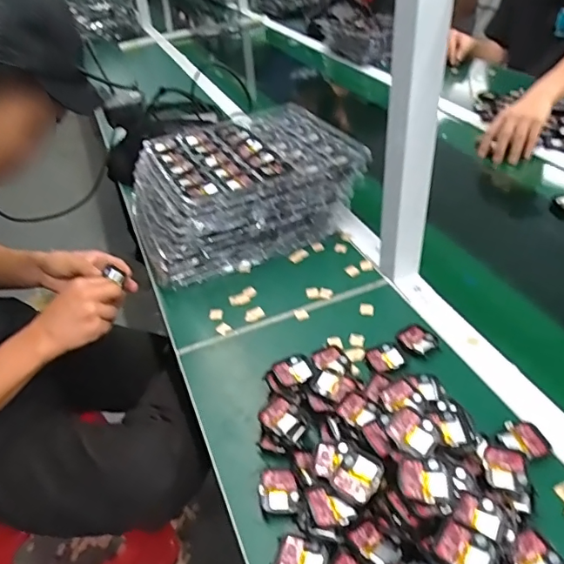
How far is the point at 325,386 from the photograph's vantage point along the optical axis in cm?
51.9

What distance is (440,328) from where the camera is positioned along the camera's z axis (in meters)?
0.610

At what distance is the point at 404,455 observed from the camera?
0.419 meters

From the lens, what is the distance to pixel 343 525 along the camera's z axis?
409mm

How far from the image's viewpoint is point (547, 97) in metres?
0.992

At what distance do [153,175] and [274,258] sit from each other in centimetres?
22.4

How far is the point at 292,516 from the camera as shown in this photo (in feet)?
1.439

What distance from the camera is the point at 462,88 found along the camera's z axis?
60.78 inches

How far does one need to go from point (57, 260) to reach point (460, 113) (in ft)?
2.910

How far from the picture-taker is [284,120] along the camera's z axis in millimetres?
862

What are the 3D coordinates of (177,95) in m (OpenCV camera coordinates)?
(-0.225, -0.403, 1.070)

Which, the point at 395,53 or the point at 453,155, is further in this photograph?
the point at 453,155

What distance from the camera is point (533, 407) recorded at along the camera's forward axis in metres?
0.516

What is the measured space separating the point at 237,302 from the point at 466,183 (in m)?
1.269

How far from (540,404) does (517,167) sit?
596 millimetres

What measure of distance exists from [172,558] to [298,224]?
2.716 ft

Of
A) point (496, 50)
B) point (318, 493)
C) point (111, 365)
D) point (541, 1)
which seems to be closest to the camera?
point (318, 493)

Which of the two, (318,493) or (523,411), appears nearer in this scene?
(318,493)

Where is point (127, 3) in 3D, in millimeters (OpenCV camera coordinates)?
(-617, -1115, 1980)

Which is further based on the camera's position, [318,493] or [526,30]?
[526,30]

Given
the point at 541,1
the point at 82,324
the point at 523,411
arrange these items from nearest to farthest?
the point at 523,411 → the point at 82,324 → the point at 541,1

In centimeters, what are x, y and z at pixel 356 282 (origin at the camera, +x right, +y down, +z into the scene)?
(10.5, 0.1, 69.9)

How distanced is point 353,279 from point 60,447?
0.440 meters
